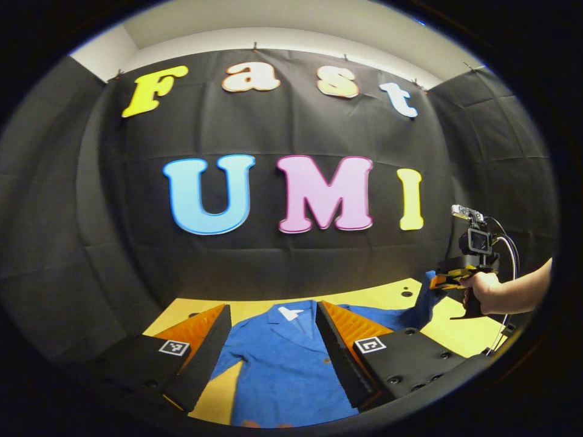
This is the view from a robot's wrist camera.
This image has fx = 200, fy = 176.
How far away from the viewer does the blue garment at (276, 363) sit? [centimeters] Depth: 33.3 centimeters.
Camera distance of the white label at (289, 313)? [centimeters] 59.2 centimeters from the camera.
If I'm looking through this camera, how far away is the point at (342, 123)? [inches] Approximately 28.2 inches.
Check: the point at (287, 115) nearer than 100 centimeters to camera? yes
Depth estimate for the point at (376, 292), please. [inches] Estimated at 28.8 inches.
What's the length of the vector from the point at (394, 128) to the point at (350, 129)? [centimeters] They're about 27.4 centimeters apart.
